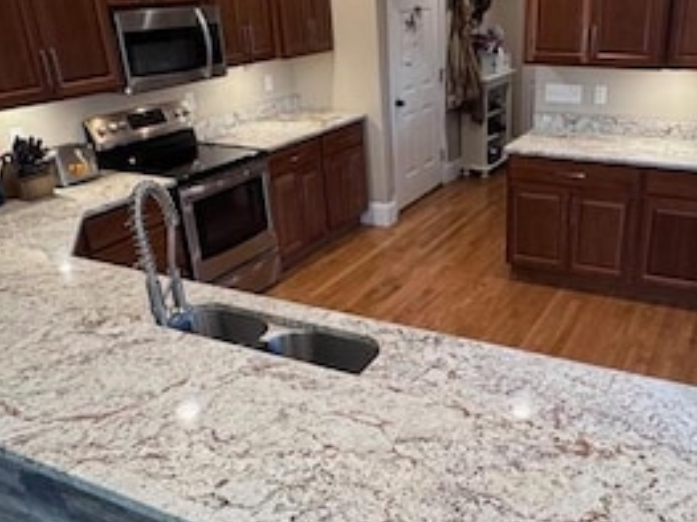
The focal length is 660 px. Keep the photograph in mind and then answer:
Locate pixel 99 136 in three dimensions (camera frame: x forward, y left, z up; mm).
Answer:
(3848, 1295, 663)

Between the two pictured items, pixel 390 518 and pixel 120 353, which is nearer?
pixel 390 518

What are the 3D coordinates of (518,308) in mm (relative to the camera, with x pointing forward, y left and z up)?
(3895, -1057, -294)

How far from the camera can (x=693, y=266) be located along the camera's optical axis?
3608mm

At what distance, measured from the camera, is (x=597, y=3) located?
12.1 ft

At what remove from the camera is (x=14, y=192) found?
3.26 metres

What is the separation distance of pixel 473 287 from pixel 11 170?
2.56 meters

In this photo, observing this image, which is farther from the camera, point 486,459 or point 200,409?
point 200,409

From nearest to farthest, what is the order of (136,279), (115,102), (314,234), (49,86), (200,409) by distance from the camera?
(200,409), (136,279), (49,86), (115,102), (314,234)

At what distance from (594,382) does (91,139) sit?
3.17 meters

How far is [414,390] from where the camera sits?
1.49 meters

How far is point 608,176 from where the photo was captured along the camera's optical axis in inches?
147

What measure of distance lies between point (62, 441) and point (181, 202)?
7.77ft

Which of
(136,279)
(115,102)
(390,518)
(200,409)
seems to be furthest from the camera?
(115,102)

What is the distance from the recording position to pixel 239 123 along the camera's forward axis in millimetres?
4861

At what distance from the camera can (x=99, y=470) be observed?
3.95ft

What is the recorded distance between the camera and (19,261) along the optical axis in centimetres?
233

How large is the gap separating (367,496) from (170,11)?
135 inches

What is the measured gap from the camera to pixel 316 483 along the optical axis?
43.5 inches

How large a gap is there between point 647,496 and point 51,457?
1.03 meters

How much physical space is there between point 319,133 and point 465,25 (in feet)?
7.34

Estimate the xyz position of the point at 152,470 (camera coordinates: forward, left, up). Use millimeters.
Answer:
(1186, 322, -362)

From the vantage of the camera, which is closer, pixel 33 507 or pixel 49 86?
pixel 33 507
